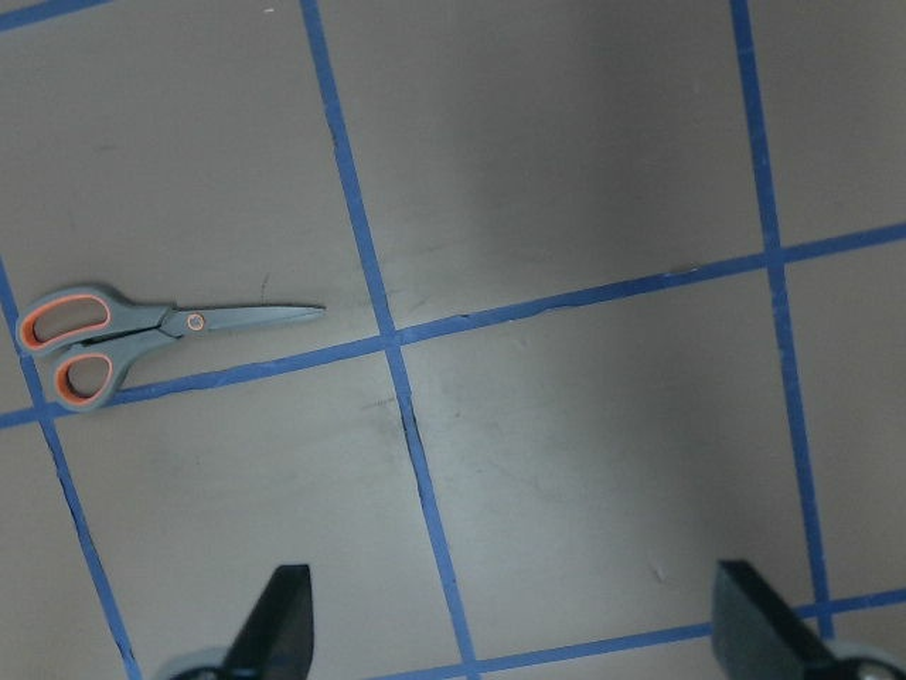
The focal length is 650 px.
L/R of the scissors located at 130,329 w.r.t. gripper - Left.
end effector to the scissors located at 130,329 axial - 26.8cm.
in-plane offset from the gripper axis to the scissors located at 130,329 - Left: 22.3cm and up: 3.8cm.
